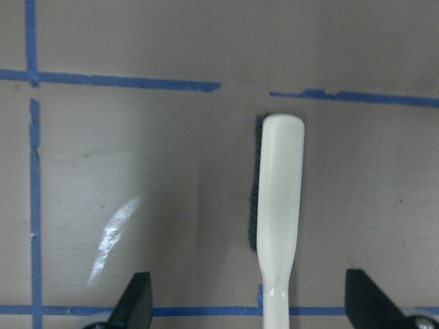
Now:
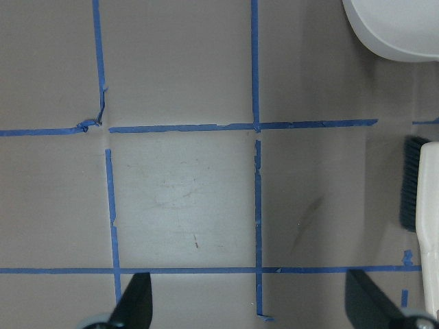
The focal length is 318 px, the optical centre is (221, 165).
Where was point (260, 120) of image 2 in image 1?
[39, 68]
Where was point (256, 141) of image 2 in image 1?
[32, 101]
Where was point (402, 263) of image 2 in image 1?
[256, 303]
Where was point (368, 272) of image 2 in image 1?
[202, 316]
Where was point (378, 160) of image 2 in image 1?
[220, 145]
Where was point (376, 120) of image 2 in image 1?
[218, 84]
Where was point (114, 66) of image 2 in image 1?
out of view
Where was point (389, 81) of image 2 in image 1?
[237, 28]
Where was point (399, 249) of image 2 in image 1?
[251, 283]
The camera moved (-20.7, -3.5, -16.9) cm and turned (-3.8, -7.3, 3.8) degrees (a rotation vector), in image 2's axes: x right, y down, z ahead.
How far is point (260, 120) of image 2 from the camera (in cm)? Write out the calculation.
In image 1: (39, 68)
Lens distortion: small
With the camera's turn undone = (39, 68) rotated by (3.8, 7.3, -3.8) degrees = (80, 62)
Disparity in x = 80 − 260 = -180 px
Pixels from centre = 80 − 221 = -141 px
Depth = (focal length × move right − pixels from centre × move ahead) ÷ disparity = (318 × (-20.7) − (-141) × (-16.9)) ÷ (-180) = (-6582.6 − 2382.9) ÷ (-180) = -8965.5 ÷ (-180) = 49.8 cm
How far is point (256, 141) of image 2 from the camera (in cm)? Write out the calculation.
In image 1: (32, 101)
Lens distortion: small
With the camera's turn undone = (32, 101) rotated by (3.8, 7.3, -3.8) degrees = (77, 94)
Disparity in x = 77 − 256 = -179 px
Pixels from centre = 77 − 221 = -144 px
Depth = (focal length × move right − pixels from centre × move ahead) ÷ disparity = (318 × (-20.7) − (-144) × (-16.9)) ÷ (-179) = (-6582.6 − 2433.6) ÷ (-179) = -9016.2 ÷ (-179) = 50.4 cm
